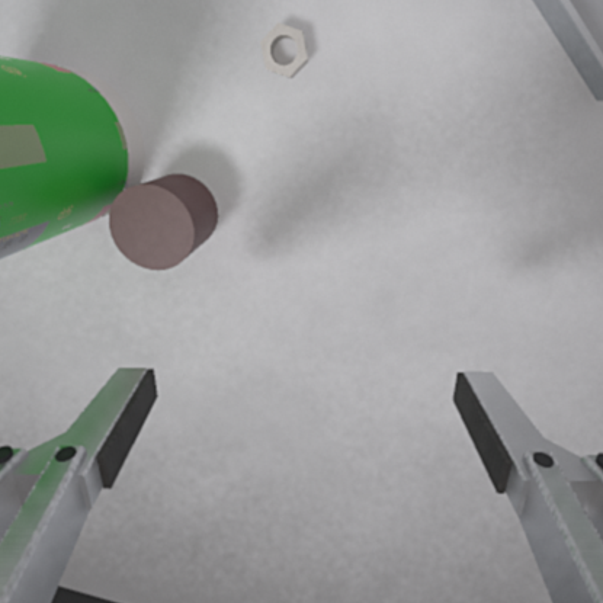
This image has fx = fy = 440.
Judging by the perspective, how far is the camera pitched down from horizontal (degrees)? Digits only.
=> 66
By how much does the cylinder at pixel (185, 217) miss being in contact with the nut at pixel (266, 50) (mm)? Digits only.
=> 54
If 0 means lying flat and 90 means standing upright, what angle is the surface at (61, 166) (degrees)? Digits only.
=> 90
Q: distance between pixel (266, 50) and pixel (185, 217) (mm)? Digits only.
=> 69
